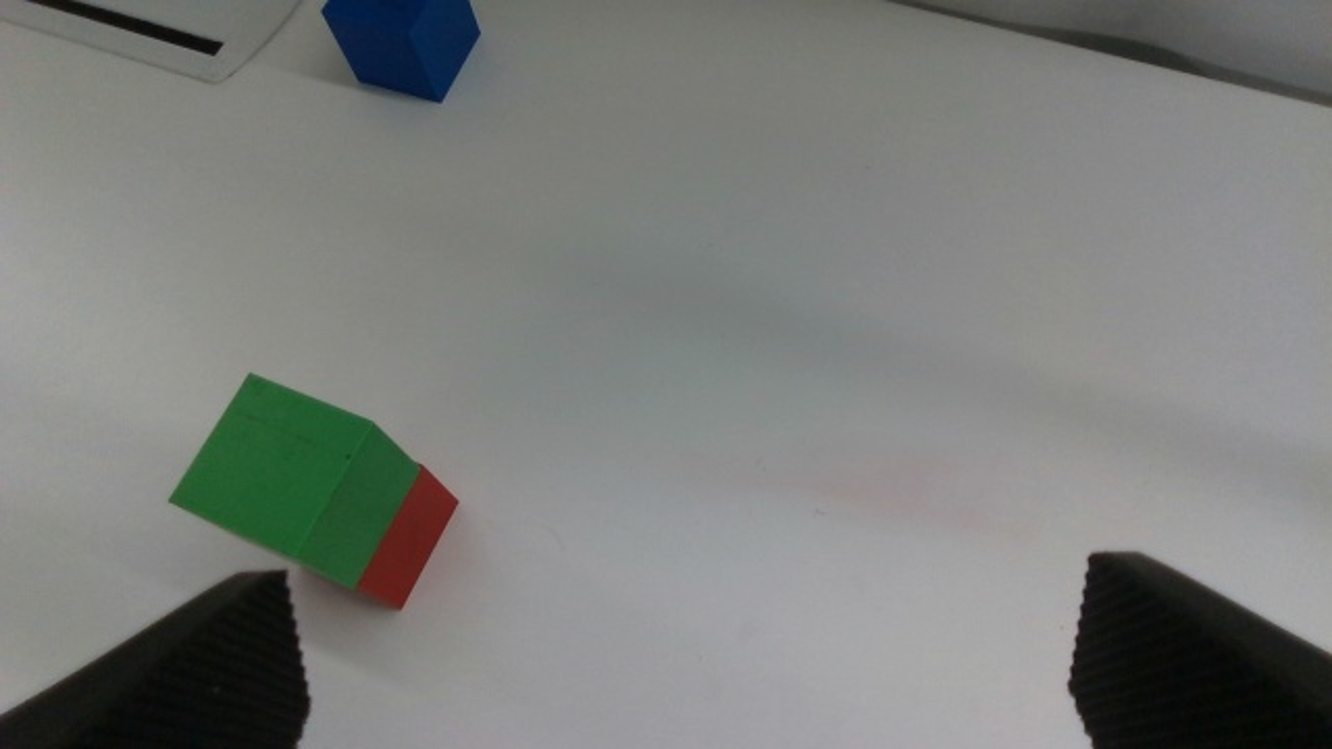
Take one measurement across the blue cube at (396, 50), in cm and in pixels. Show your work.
Physical size ≈ 6.5 cm
Edges: (342, 50), (469, 50)
Size in pixels = 469 − 342 = 127 px
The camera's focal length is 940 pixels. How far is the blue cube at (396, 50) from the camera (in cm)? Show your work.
Distance from the camera = focal length × physical size / size in pixels = 940 × 6.5 / 127 = 48.1 cm
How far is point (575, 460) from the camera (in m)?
0.411
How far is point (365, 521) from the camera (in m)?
0.331
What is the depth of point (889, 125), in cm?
47.1
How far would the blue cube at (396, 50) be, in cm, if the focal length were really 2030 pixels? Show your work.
Distance from the camera = focal length × physical size / size in pixels = 2030 × 6.5 / 127 = 103.9 cm
